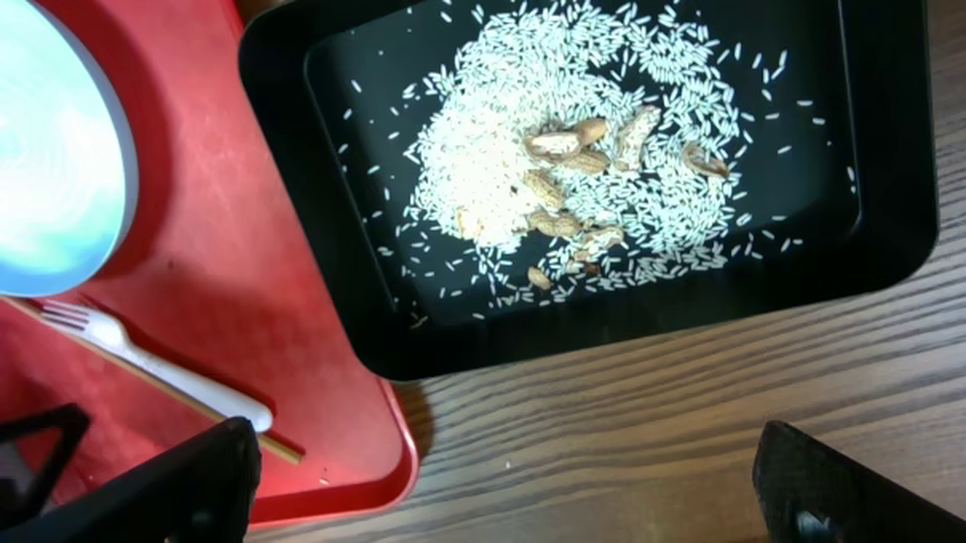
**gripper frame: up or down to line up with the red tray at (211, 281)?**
down

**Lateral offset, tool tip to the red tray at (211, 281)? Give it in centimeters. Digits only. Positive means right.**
-18.0

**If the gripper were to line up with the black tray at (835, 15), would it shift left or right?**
right

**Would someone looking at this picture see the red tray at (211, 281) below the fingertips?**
No

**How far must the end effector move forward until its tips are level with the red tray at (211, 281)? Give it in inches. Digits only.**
8.0

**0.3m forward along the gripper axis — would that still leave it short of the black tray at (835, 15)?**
No

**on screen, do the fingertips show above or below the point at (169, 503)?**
Above

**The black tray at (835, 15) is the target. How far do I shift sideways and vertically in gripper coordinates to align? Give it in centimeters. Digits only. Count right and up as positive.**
14.0, 7.3

